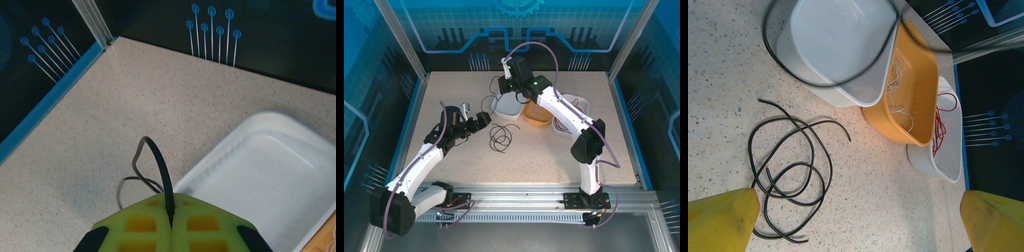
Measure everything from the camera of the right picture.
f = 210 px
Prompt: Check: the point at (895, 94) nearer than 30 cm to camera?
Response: nope

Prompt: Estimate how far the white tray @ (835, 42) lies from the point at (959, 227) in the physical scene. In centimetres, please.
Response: 61.6 cm

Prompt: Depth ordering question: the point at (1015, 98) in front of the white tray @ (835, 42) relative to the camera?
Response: nope

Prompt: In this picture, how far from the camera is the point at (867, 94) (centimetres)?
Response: 32.0 cm

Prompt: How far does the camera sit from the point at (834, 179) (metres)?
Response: 0.305 m

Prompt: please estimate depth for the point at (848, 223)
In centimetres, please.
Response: 31.1 cm

